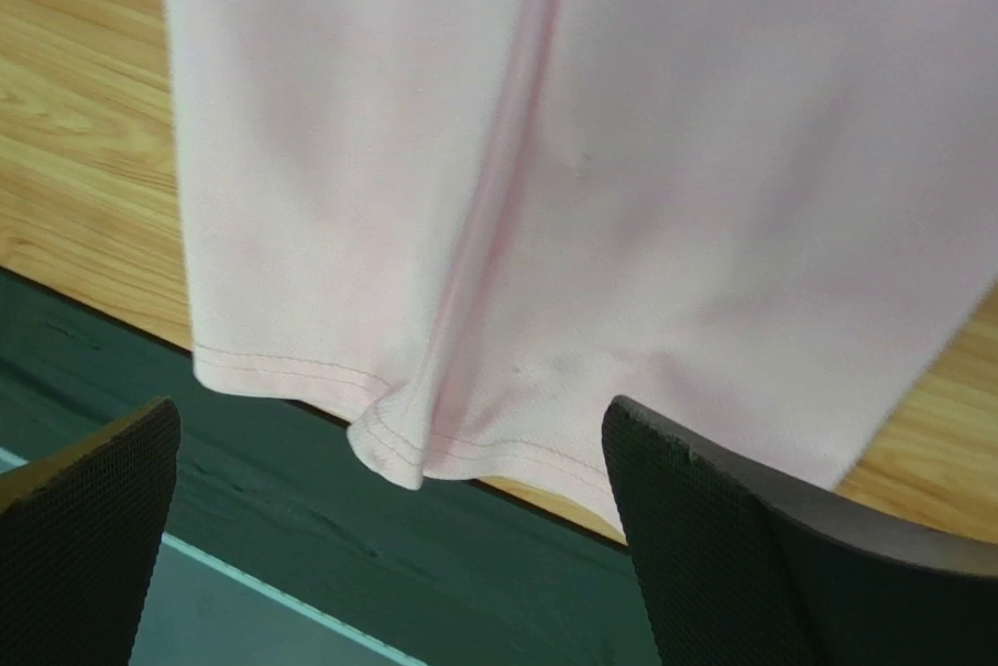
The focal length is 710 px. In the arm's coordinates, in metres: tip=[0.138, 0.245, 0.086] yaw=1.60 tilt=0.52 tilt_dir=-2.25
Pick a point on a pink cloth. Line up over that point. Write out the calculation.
Pink cloth: at (658, 163)
Where the gripper would land: (500, 253)
Error right in the image ~ 0.039 m
Error up in the image ~ 0.033 m
Image right, in the arm's axes = (cos(yaw), sin(yaw)) = (cos(1.60), sin(1.60)) = (-0.029, 1.000)
Image up, in the arm's axes = (-sin(yaw), cos(yaw)) = (-1.000, -0.029)
Move = error right * image right + error up * image up = 0.039 * (-0.029, 1.000) + 0.033 * (-1.000, -0.029) = (-0.034, 0.038) m
Target = tip + move = (0.138, 0.245) + (-0.034, 0.038) = (0.104, 0.283) m
Distance to move = sqrt((-0.034)**2 + 0.038**2) = 0.051 m
Lined up before moving (within 0.02 m)? 0.051 >= 0.02, so no
